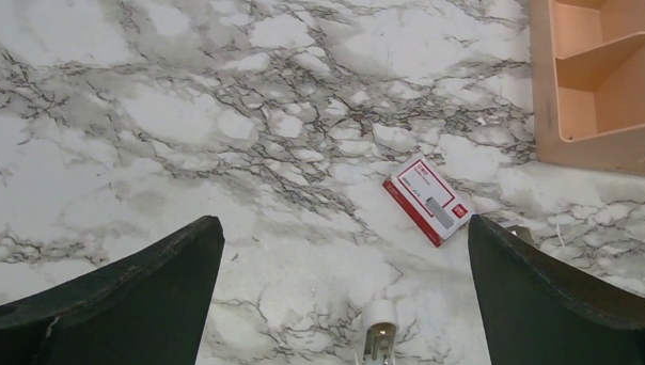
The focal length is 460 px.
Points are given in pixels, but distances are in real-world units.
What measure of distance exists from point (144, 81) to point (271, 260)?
0.19 metres

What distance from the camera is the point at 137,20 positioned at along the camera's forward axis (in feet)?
1.41

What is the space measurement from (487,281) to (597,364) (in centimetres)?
5.8

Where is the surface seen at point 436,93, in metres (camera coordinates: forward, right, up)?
(0.414, 0.105, 0.082)

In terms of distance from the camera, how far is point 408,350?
33.7 centimetres

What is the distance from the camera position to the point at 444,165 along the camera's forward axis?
0.39m

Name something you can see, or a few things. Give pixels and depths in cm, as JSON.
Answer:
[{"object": "red box", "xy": [429, 200], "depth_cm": 36.1}]

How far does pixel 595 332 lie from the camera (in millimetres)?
66

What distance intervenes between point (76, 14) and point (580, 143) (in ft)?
1.48

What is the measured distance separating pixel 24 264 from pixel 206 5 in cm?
26.2

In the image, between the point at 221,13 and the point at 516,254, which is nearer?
the point at 516,254

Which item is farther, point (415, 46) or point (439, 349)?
point (415, 46)

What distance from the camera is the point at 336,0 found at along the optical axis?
17.58 inches

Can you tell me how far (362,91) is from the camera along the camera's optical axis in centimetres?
41.2

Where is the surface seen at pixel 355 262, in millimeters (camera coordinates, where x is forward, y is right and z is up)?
(359, 26, -61)

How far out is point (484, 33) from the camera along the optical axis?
44.0 cm

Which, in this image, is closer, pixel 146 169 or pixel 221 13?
pixel 146 169

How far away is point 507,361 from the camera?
0.11 meters
